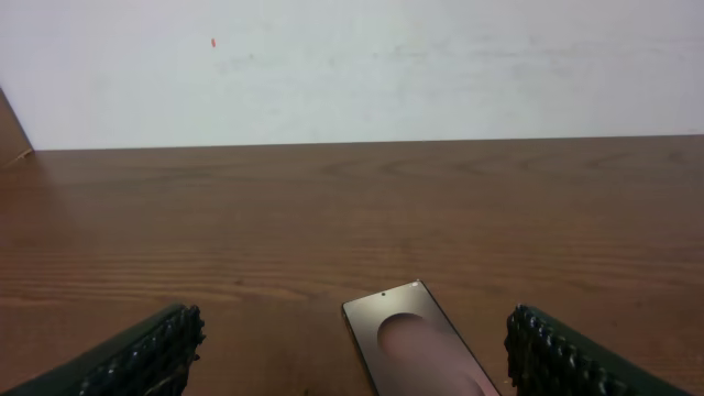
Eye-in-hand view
The estimated depth of the spot at (612,188) from the camera is 46.9 cm.
The actual distance between the spot at (175,299) and the spot at (441,217) is close to 29.0 cm.
The distance from the camera to the spot at (652,378) is 6.1 cm.
